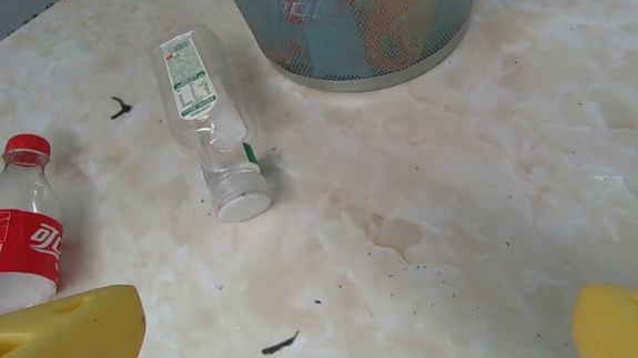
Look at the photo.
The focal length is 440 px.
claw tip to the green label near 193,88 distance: 10.9 inches
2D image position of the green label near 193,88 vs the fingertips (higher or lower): higher
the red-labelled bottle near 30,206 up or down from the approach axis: down
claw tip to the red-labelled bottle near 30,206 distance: 12.6 inches
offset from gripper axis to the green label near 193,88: left by 4.8 inches, down by 1.4 inches
